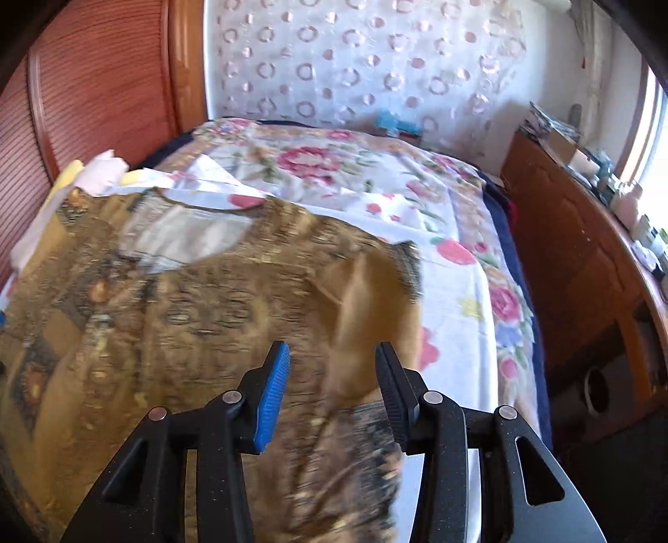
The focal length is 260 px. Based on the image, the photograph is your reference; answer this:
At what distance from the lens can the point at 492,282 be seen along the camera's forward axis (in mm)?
529

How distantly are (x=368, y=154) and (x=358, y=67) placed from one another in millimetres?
1007

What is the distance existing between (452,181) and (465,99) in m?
1.011

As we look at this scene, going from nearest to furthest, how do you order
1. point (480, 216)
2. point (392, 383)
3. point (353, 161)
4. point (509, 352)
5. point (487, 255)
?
1. point (392, 383)
2. point (509, 352)
3. point (487, 255)
4. point (480, 216)
5. point (353, 161)

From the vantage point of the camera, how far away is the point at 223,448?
52 millimetres

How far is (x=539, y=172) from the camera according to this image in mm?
1043

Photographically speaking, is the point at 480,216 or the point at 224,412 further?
the point at 480,216

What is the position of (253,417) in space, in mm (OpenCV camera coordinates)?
(-24, 40, 68)

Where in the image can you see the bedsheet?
(459, 292)

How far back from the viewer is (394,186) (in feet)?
2.499

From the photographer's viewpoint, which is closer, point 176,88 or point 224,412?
point 224,412

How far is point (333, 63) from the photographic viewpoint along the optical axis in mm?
1259

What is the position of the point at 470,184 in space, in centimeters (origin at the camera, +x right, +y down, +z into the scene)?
(54.1, -39.1, 85.4)

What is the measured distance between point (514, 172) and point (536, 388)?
5.334 feet

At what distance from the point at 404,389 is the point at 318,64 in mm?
1945

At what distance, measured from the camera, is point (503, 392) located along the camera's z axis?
35.3 centimetres

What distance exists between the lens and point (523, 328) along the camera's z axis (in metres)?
0.448

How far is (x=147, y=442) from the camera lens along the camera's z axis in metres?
0.049
